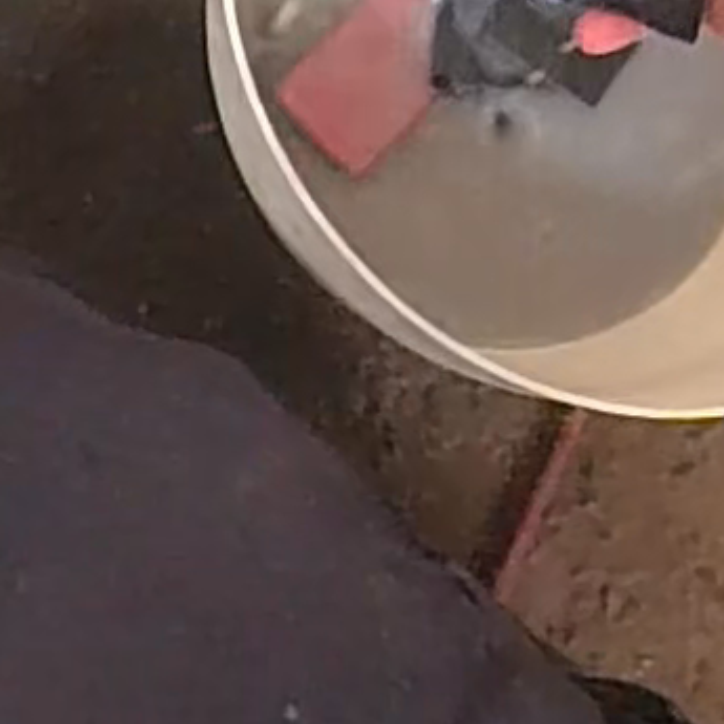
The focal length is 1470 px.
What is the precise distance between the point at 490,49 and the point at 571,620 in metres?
0.322

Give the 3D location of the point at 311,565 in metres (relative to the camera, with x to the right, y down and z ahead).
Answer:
(-0.016, 0.062, 0.460)

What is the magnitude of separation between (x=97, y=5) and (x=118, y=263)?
0.141 metres

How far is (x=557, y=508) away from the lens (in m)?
0.826

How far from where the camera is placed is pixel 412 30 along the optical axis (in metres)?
0.691

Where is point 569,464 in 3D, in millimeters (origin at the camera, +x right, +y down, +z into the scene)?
(114, 56, 828)

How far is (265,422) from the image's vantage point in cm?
48.7

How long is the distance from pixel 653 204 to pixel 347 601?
330mm

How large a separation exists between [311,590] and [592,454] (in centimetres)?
40.1

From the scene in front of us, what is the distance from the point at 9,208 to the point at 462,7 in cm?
26.4

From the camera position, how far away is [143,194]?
784 mm

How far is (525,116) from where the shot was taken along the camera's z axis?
71.3cm

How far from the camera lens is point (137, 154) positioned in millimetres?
784

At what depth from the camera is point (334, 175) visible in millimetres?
693

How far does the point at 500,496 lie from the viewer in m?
0.819

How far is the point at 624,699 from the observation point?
502mm

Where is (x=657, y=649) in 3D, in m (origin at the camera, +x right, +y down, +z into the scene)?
(0.163, 0.158, 0.840)
